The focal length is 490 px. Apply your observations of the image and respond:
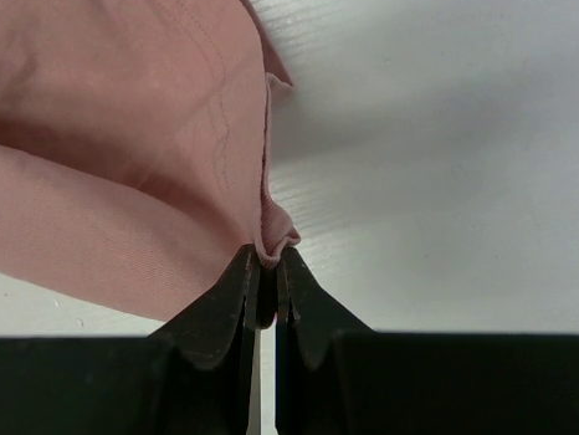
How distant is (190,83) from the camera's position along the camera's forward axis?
0.20 meters

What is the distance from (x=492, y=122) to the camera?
207 mm

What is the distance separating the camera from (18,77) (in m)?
0.20

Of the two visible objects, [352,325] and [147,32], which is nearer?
[352,325]

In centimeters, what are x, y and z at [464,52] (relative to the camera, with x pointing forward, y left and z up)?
(19.8, -7.1, 6.7)

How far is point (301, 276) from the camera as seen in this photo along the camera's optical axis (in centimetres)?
11.4

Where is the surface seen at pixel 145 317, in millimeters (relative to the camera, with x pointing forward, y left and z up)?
(233, 69, -48)

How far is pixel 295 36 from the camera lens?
19.9cm

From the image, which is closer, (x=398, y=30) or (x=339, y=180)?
(x=398, y=30)

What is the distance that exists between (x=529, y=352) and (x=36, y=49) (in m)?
0.21

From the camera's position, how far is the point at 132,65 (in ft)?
0.64

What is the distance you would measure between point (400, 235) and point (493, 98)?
0.231ft

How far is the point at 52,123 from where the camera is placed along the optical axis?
20.6cm

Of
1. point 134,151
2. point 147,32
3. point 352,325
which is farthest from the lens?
point 134,151

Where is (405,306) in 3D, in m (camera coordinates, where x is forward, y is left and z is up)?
(0.238, -0.055, -0.042)

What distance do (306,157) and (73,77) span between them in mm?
104

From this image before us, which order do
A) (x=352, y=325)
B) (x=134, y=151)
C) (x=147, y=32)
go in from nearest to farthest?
(x=352, y=325) → (x=147, y=32) → (x=134, y=151)

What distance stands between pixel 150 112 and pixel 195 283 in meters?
0.07

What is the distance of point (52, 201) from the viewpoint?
20.5 centimetres

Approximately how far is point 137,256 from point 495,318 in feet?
0.55

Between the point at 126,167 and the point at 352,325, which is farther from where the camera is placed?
the point at 126,167

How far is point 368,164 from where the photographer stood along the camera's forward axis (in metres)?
0.21
